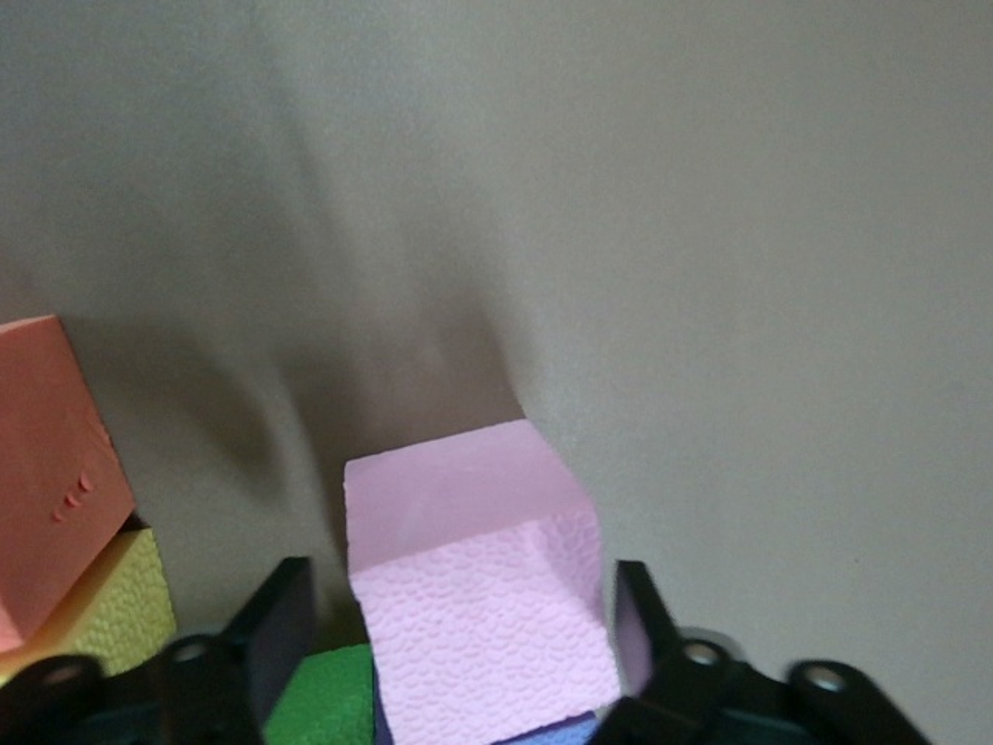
Swiping the yellow block at 115,616 toward the gripper: left or right, from the camera's view? -> right
Should someone behind the camera, looking the same way, grab the orange block at 67,500 with their left or right hand if they want to reach across their body? -> right
If this photo were rotated a quarter turn clockwise, which part would the orange block at 67,500 end up in, top or bottom? -> top
Picture this frame reflected across its vertical center line. On which side of the yellow block at 115,616, left or right, does the pink block at 474,531 land? -> left
